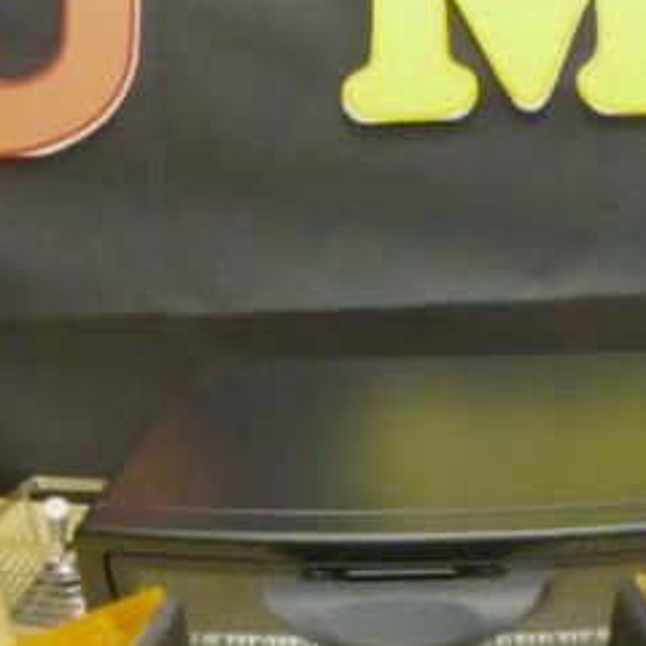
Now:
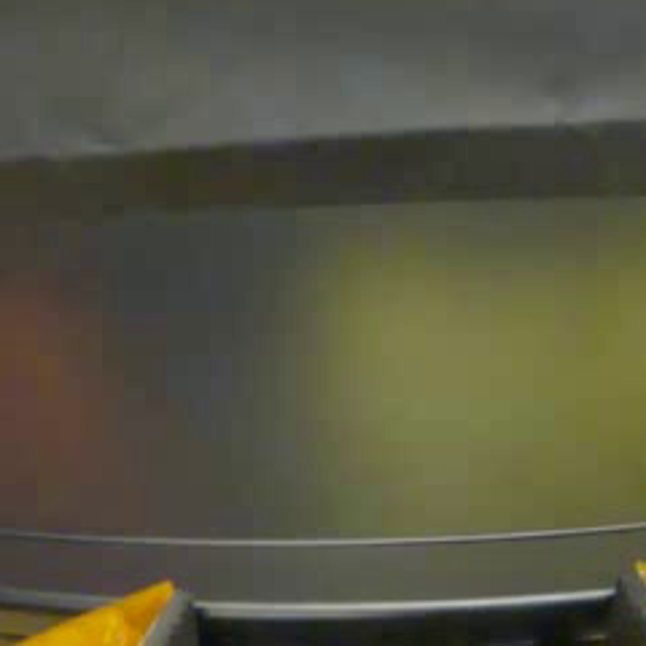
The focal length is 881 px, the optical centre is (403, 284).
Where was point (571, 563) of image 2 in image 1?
[490, 523]
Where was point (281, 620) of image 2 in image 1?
[357, 542]
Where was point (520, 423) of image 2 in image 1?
[475, 470]
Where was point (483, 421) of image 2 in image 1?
[456, 468]
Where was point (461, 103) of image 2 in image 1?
[469, 281]
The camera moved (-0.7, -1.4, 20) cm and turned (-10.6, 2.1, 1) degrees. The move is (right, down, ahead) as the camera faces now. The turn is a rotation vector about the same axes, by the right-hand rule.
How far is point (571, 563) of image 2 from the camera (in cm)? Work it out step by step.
Same point in image 1: (490, 523)
Lens distortion: too large to triangulate
Estimated depth ≈ 15.1 cm
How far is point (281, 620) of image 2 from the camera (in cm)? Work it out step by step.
Same point in image 1: (357, 542)
Lens distortion: too large to triangulate
Estimated depth ≈ 14.2 cm
